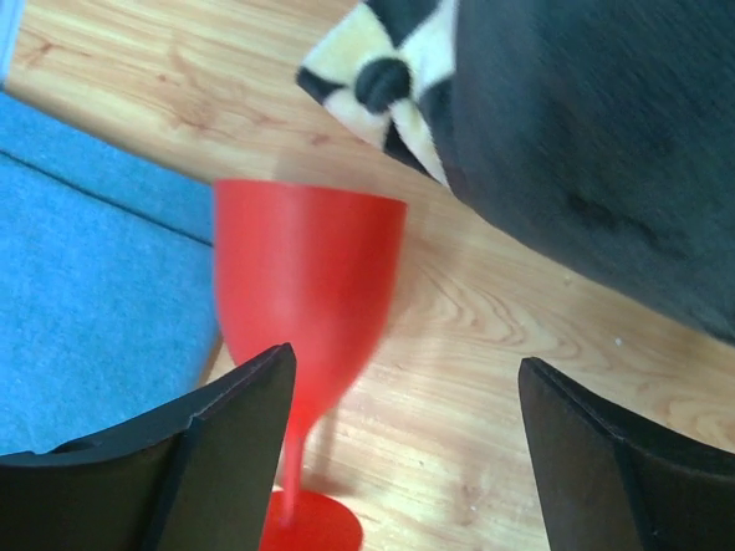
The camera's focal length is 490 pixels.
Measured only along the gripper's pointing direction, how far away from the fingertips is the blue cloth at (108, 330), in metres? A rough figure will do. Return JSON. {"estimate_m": 0.07}
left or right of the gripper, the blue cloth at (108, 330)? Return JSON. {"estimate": "left"}
